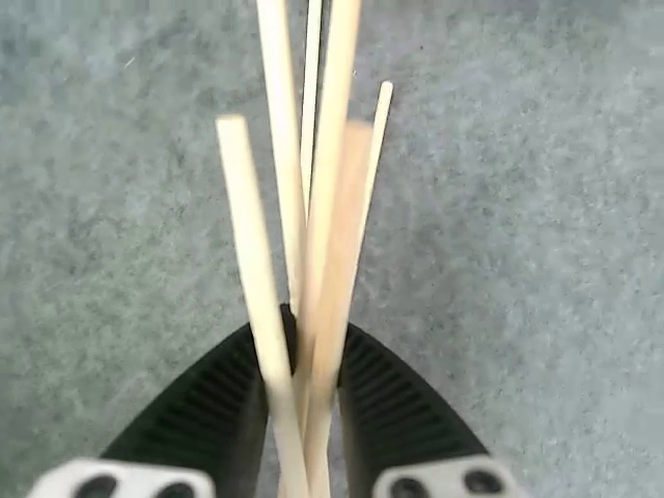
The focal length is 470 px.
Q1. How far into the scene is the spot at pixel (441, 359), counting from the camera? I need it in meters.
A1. Around 0.280 meters.

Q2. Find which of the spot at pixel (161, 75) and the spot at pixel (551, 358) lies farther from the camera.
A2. The spot at pixel (551, 358).

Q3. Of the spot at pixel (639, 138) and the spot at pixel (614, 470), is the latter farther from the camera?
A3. Yes.

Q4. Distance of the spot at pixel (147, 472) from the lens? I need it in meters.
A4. Around 0.074 meters.

